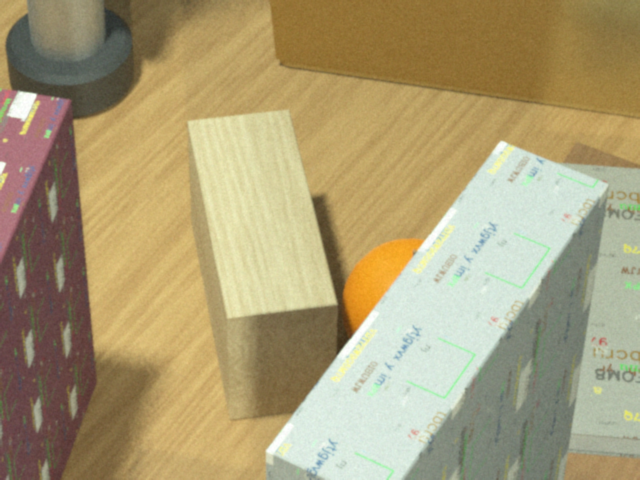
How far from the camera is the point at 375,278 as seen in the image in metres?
1.228

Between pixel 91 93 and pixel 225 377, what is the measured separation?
24.9cm

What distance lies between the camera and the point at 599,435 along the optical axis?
3.994 ft

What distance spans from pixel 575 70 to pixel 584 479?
289mm

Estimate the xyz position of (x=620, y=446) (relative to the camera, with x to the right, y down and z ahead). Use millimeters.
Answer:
(165, 113, 1225)

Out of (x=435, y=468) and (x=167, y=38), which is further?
(x=167, y=38)

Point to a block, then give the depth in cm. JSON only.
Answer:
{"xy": [260, 261], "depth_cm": 121.0}

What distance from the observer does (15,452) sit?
43.67 inches

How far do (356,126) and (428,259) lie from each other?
1.610 ft

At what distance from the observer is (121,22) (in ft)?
4.664

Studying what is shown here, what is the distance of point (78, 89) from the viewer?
4.561 feet

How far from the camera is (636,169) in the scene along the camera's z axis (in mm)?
1360

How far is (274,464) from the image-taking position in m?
0.859

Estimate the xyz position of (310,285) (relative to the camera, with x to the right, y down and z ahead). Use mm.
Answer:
(-5, 24, 1198)

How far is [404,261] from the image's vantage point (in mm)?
1230

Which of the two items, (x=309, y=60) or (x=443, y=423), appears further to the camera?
(x=309, y=60)

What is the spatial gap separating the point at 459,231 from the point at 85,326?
335mm
